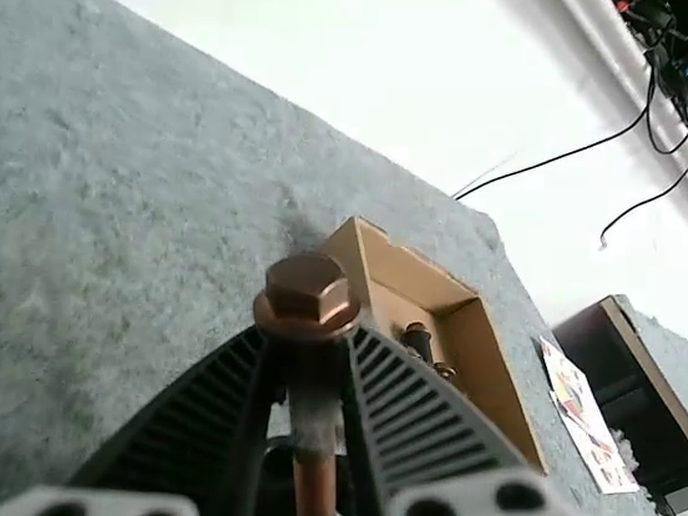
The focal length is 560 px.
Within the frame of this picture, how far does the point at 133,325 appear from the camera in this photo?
243 mm

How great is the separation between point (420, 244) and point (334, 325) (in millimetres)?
453

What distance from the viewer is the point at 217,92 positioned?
1.417ft

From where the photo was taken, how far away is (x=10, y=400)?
0.616 ft

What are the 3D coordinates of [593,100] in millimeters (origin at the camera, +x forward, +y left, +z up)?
(679, -298, 188)

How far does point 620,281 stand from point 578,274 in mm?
137

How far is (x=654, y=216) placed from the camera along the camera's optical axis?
3.110ft

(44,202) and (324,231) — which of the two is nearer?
(44,202)

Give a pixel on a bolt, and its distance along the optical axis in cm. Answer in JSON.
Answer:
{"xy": [307, 297], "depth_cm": 10.3}

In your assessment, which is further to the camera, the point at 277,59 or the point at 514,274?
the point at 514,274

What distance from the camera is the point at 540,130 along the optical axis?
0.690 m

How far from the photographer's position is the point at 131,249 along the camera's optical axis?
10.59 inches

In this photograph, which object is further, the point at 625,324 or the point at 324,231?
the point at 625,324

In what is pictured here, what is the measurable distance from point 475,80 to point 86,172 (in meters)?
0.435

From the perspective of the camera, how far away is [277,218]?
0.385 metres

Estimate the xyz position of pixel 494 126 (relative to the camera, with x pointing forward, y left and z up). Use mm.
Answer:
(659, -175, 153)

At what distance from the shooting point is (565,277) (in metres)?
1.022

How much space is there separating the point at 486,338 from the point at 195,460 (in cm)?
37.2
